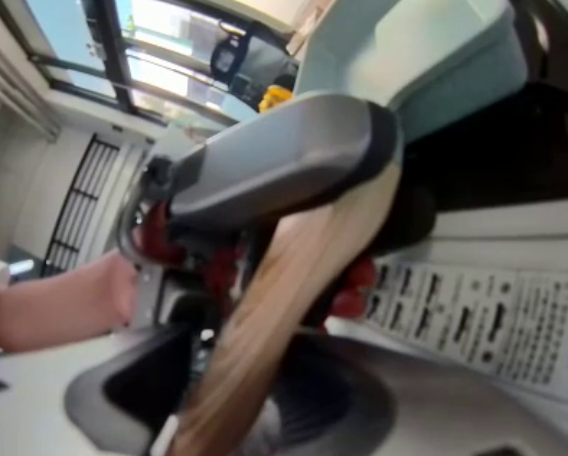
Range to pixel 183,18? A rough figure will do.
roughly 132 cm
Which one is closer to the lens, pixel 72,221 or pixel 126,84, in this image?
pixel 126,84
How far does the camera sit from pixel 29,152? A rough figure will do.
roughly 269 cm
Find the depth of pixel 244,94. A rough figure will do.
roughly 108 cm
I want to know how far pixel 215,108 is from the camera. A rough figure will do.
roughly 267 cm
Depth estimate for pixel 52,62, please. A rough figure will do.
roughly 157 cm
